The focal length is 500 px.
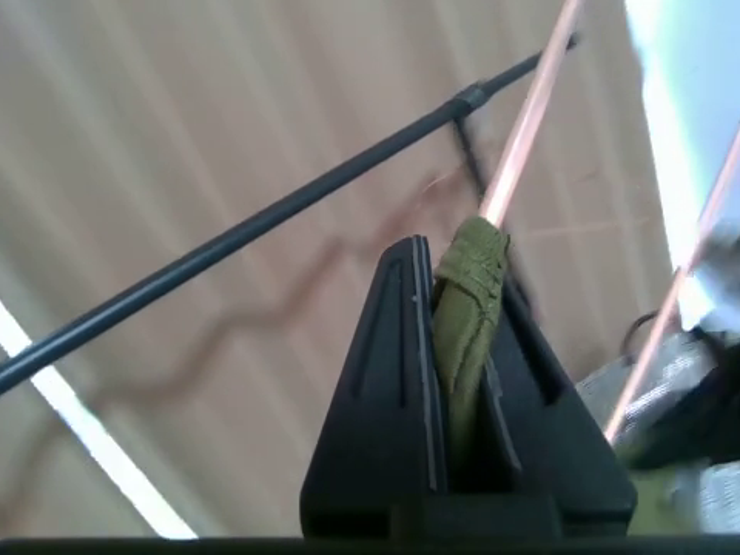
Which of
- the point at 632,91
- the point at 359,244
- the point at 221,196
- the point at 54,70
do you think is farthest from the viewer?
the point at 632,91

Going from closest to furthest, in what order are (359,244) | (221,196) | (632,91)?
(221,196)
(359,244)
(632,91)

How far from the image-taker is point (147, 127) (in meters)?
0.611

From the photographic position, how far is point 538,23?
0.934 m

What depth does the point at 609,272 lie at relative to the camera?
3.700ft

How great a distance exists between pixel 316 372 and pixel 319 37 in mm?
498

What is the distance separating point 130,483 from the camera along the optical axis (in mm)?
629

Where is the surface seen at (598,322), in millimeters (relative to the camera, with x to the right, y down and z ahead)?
(553, 110, 1168)

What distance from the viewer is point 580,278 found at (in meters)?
1.101

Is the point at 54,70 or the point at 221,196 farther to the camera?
the point at 221,196

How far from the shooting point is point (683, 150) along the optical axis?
1.104 m

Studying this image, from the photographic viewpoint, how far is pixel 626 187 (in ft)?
3.520

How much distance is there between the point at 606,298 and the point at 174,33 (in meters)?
1.021

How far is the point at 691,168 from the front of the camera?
3.676ft

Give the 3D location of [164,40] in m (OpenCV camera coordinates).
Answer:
(-0.245, -0.284, 0.611)

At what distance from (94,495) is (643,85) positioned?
1219 millimetres

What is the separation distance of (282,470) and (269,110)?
526mm

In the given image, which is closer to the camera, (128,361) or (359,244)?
(128,361)

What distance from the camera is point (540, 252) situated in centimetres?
104.1

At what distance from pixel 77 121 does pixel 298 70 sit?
11.57 inches

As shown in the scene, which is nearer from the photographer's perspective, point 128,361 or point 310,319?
point 128,361

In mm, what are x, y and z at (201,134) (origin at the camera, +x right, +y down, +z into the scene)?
(-212, -181, 647)

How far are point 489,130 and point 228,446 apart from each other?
72.5cm
